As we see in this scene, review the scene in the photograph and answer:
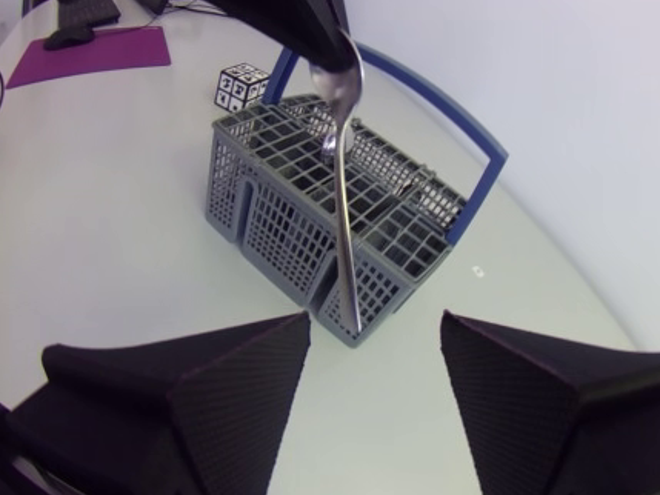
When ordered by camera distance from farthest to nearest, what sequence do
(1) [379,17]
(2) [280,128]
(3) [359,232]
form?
(1) [379,17] > (2) [280,128] > (3) [359,232]

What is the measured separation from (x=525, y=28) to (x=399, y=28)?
1.180 ft

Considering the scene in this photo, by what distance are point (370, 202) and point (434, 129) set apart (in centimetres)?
53.5

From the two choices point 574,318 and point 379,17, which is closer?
point 574,318

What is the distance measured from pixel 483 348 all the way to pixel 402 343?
10.60 inches

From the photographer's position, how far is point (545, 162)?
576 mm

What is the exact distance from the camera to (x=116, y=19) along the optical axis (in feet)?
1.96

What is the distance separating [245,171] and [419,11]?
28.92 inches

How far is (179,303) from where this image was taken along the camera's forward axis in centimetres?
29.3

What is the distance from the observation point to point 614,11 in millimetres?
355

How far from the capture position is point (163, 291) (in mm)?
295

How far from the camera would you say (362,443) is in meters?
0.26

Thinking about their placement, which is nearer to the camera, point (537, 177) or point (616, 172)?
point (616, 172)

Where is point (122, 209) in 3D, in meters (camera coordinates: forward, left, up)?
(0.330, 0.227, 0.037)

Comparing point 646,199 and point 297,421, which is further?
point 646,199

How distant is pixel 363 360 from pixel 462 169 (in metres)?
0.47

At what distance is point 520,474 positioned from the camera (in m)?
0.06

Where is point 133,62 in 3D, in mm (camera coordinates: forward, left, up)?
(515, 385, 334)

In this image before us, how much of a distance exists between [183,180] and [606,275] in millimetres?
726

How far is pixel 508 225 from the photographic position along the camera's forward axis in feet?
1.84

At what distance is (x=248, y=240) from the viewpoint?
0.33 metres

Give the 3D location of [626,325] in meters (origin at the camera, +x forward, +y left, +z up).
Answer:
(0.490, -0.570, -0.165)

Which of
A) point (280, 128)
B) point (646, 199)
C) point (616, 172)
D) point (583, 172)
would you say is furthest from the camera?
point (583, 172)
